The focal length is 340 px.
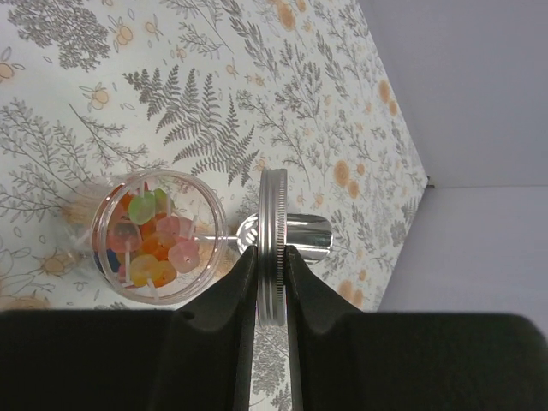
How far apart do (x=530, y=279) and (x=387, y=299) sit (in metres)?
0.23

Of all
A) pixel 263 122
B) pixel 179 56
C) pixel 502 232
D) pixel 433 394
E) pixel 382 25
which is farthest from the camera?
pixel 502 232

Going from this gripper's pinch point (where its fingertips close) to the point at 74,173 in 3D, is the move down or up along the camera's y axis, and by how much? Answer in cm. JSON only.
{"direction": "up", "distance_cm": 4.6}

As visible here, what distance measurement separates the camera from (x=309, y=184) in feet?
1.48

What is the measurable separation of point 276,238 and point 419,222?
0.67 m

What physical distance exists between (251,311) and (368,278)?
0.51 meters

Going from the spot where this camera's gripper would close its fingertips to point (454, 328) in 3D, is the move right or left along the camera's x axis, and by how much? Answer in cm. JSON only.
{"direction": "right", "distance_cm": 1.9}

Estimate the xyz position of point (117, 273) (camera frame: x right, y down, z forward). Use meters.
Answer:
(-0.098, 0.040, 0.209)

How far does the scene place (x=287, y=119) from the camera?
16.46 inches

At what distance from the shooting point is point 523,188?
0.66 metres

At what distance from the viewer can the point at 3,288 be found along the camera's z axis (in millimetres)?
224

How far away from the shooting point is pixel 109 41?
268 mm

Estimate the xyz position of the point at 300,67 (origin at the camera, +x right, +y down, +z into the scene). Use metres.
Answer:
(0.033, -0.184, 0.433)

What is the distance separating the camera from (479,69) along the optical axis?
1.766ft

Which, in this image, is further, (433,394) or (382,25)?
(382,25)

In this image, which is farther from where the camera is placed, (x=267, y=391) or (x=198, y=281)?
(x=267, y=391)

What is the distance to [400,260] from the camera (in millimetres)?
682

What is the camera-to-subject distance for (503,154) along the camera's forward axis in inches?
24.82

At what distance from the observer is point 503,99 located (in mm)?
555

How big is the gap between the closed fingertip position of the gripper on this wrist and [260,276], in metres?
0.01

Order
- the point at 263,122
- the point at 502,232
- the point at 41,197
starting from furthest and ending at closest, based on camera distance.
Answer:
the point at 502,232, the point at 263,122, the point at 41,197

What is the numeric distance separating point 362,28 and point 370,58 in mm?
48

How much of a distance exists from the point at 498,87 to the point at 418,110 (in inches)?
5.32

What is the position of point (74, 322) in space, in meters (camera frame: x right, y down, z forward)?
(-0.020, 0.011, 0.034)

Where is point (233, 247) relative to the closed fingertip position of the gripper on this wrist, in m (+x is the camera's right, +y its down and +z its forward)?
(-0.042, 0.021, 0.210)

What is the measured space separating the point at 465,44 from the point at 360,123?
0.660ft
